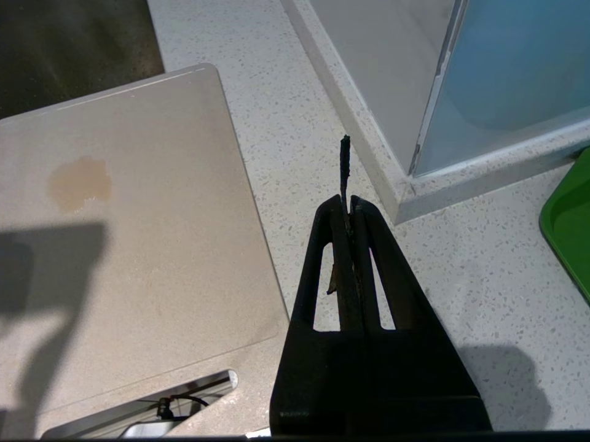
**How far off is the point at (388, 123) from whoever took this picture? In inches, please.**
13.0 inches

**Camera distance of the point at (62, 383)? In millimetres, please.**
312 millimetres

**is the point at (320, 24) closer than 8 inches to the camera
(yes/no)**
no

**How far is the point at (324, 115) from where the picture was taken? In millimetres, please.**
429 millimetres

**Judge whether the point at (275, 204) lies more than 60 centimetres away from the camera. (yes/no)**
no

